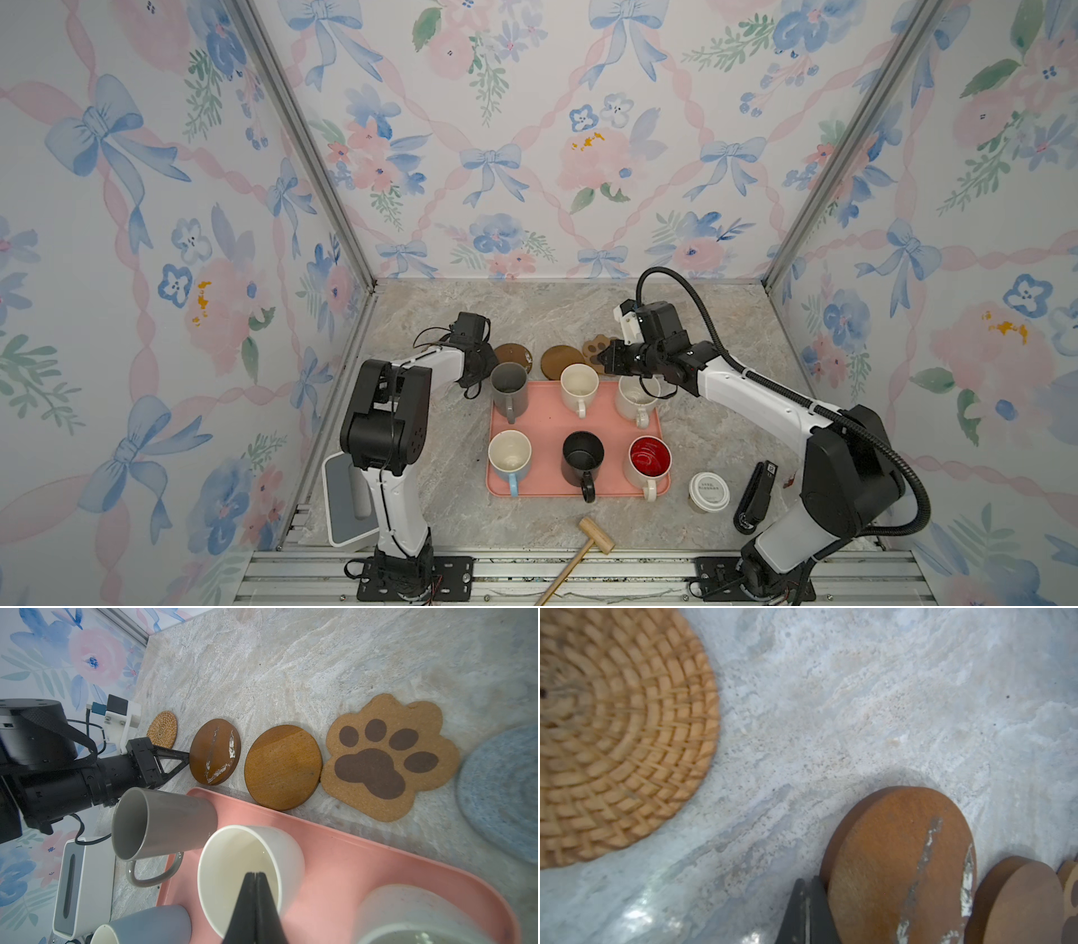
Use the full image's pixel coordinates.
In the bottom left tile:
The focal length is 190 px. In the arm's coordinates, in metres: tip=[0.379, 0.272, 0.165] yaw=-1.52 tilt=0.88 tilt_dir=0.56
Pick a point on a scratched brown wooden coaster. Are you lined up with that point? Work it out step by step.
Scratched brown wooden coaster: at (215, 751)
Going straight down, the gripper lands at: (317, 853)
Error right in the image ≈ -0.153 m
Error up in the image ≈ 0.145 m
Image right, in the arm's axes = (cos(yaw), sin(yaw)) = (cos(-1.52), sin(-1.52)) = (0.051, -0.999)
Image up, in the arm's axes = (-sin(yaw), cos(yaw)) = (0.999, 0.051)
Move = error right × image right + error up × image up = -0.153 × (0.051, -0.999) + 0.145 × (0.999, 0.051) = (0.137, 0.160) m
Goal = tip + move = (0.379, 0.272) + (0.137, 0.160) = (0.516, 0.432) m
Distance to move = √(0.137² + 0.160²) = 0.211 m
Lined up (within 0.02 m)? 0.211 ≥ 0.02, so no
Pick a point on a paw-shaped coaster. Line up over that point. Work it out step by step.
Paw-shaped coaster: at (390, 759)
Going straight down, the gripper lands at: (317, 853)
Error right in the image ≈ 0.083 m
Error up in the image ≈ 0.088 m
Image right, in the arm's axes = (cos(yaw), sin(yaw)) = (cos(-1.52), sin(-1.52)) = (0.051, -0.999)
Image up, in the arm's axes = (-sin(yaw), cos(yaw)) = (0.999, 0.051)
Move = error right × image right + error up × image up = 0.083 × (0.051, -0.999) + 0.088 × (0.999, 0.051) = (0.092, -0.078) m
Goal = tip + move = (0.379, 0.272) + (0.092, -0.078) = (0.471, 0.194) m
Distance to move = √(0.092² + (-0.078)²) = 0.121 m
Lined up already (within 0.02 m)? 0.121 ≥ 0.02, so no
